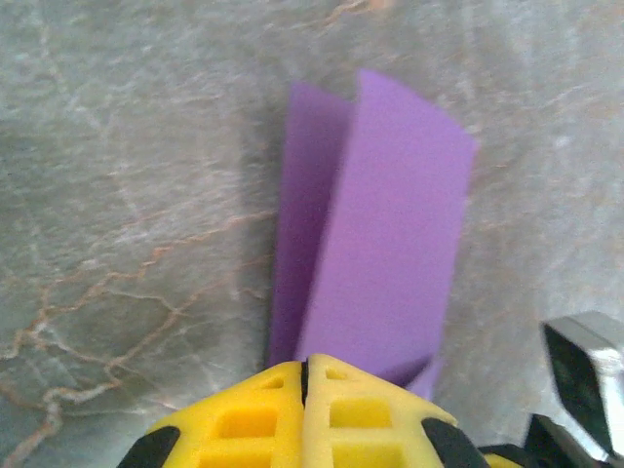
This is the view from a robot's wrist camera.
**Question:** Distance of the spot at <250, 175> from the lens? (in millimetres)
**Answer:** Approximately 106 millimetres.

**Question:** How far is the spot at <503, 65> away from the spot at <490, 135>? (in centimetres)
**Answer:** 3.8 centimetres or so.

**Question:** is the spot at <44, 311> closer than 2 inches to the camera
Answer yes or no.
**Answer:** No.

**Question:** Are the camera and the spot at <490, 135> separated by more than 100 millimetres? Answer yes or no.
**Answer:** Yes.

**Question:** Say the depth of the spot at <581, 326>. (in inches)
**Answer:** Maybe 6.1 inches.

